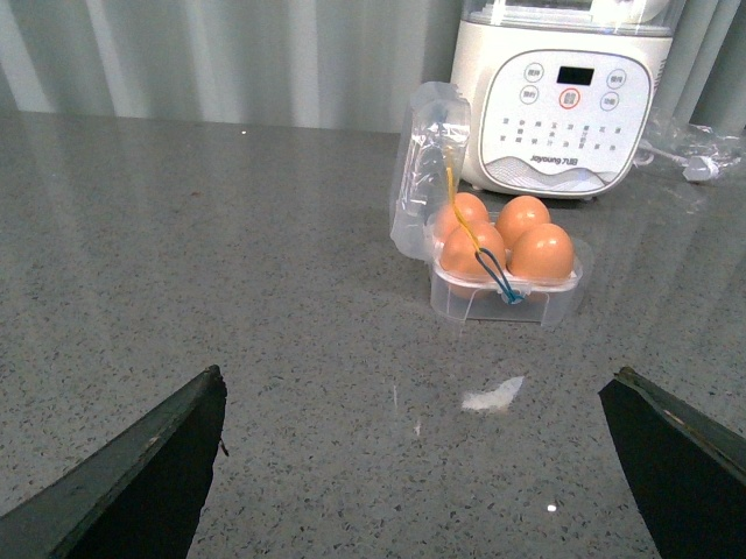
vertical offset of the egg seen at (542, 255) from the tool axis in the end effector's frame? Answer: down 2.5 in
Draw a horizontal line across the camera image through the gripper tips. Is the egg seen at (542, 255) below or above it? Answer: above
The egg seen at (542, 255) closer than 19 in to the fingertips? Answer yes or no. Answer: yes
